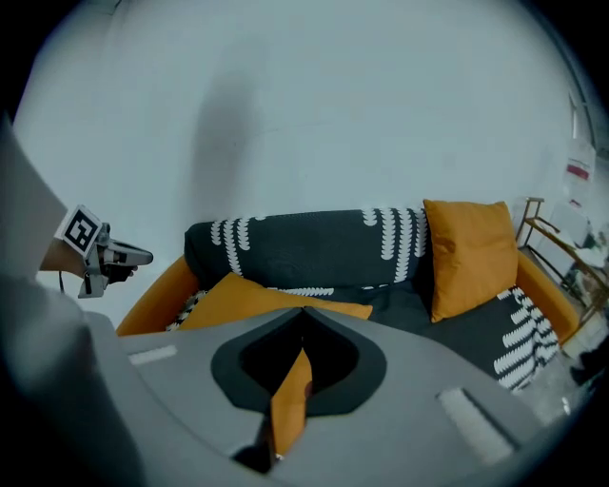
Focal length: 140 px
Out of the surface at (174, 228) and the surface at (222, 184), closest to the camera is the surface at (222, 184).
The surface at (207, 152) lies at roughly 423mm from the camera.
From the viewpoint of this photo, the surface at (326, 207) is 501mm away.
The vector from the surface at (351, 161) to the surface at (174, 228) has a length of 873mm.
From the viewpoint of this photo, the surface at (351, 161) is 414mm away.
The distance between the lens and the surface at (303, 179) is 460mm.
distance from the surface at (303, 179) to the surface at (207, 152) is roughly 371mm
